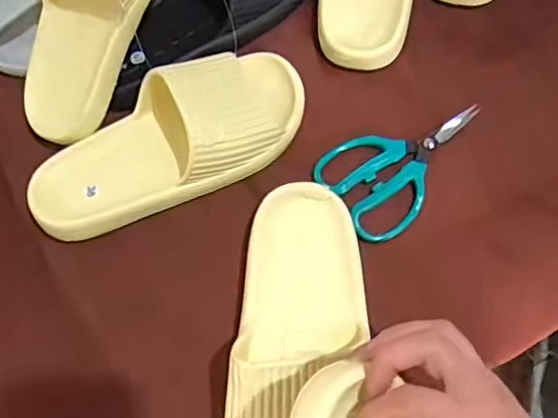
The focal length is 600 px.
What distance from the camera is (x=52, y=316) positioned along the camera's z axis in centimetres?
47.1

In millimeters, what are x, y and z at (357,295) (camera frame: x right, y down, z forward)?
(61, 67, 460)

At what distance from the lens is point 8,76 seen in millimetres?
561

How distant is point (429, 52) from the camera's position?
21.98 inches

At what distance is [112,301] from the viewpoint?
48.4 cm

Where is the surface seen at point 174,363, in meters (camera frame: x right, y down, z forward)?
(-0.082, 0.121, 0.467)

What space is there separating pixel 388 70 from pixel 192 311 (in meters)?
0.28

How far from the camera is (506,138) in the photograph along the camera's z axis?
1.707 ft

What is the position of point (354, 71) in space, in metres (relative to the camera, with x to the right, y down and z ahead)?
(0.070, -0.128, 0.557)

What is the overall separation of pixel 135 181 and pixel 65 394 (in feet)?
0.59

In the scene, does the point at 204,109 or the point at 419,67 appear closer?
the point at 204,109

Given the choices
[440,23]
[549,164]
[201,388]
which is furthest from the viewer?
[440,23]

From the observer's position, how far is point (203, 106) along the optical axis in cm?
47.9

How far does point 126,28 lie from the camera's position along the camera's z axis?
0.49 metres

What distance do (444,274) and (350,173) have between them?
0.12m

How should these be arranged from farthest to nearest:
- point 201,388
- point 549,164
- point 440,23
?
point 440,23, point 549,164, point 201,388

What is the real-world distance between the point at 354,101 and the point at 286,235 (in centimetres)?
15.5

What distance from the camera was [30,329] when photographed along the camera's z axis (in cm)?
46.4

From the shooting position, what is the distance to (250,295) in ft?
1.51

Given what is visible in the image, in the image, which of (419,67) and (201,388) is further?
(419,67)

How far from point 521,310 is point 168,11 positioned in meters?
0.42

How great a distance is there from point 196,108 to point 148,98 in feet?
0.20
